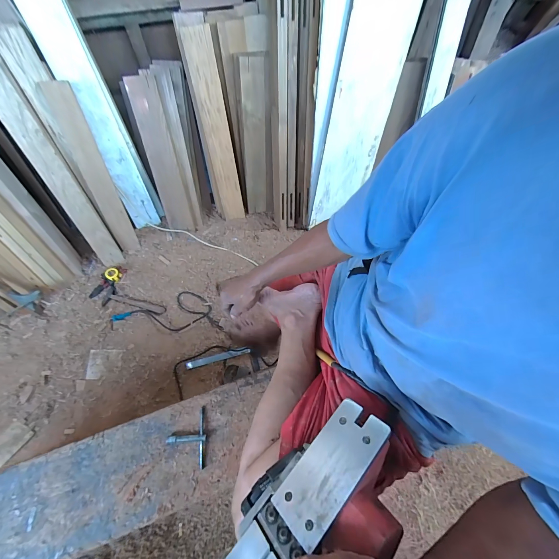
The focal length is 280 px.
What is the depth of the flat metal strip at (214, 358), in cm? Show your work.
Edges: (185, 366), (249, 348)
True size ~ 29.3 cm
Apparent size = sqrt((249 - 185)**2 + (366 - 348)**2) = 66 px
Distance from the camera = focal length * true size / apparent size = 280 * 29.3 / 66 = 124.3 cm
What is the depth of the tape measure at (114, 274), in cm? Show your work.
Edges: (103, 274), (122, 274)
True size ~ 9.0 cm
Apparent size = 122 - 103 = 19 px
Distance from the camera = focal length * true size / apparent size = 280 * 9.0 / 19 = 132.6 cm
